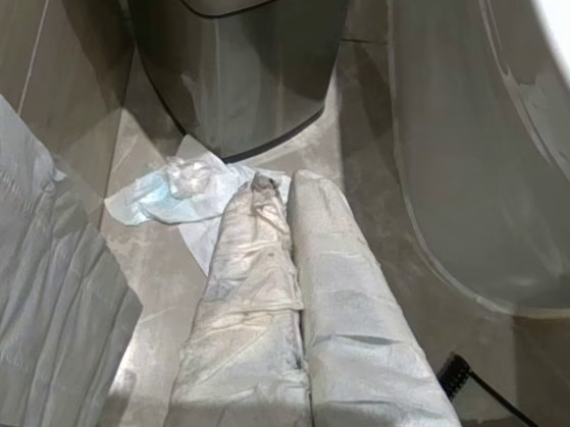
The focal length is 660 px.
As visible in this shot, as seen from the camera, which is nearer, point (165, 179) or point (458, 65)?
point (458, 65)

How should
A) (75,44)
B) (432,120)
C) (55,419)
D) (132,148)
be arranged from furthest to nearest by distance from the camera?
(132,148) → (432,120) → (75,44) → (55,419)

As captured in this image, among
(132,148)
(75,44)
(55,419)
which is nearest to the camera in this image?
(55,419)

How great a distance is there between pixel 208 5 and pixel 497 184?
302 mm

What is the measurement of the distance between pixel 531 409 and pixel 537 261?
0.597ft

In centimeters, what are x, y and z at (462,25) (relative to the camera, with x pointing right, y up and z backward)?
(14.7, 15.8, -57.2)

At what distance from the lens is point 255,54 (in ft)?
2.032

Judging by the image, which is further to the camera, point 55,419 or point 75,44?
point 75,44

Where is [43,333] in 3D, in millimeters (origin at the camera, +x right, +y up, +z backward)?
(-111, -55, -290)

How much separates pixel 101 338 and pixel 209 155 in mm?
426

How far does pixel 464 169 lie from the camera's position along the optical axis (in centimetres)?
66.2

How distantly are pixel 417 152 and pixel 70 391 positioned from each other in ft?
1.722

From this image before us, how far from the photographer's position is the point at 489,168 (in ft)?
2.017

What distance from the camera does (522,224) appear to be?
621 millimetres

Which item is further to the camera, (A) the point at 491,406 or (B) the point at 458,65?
(A) the point at 491,406

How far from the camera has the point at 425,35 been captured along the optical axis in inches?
29.11

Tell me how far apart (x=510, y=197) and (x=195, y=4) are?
322mm

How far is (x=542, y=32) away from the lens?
37.2 centimetres

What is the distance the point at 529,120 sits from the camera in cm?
41.4

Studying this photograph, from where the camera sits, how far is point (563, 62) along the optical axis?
361 millimetres

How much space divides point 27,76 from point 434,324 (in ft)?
1.664

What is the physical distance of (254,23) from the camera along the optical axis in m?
0.574

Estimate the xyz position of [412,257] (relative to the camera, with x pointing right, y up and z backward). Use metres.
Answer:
(0.146, -0.051, -0.786)
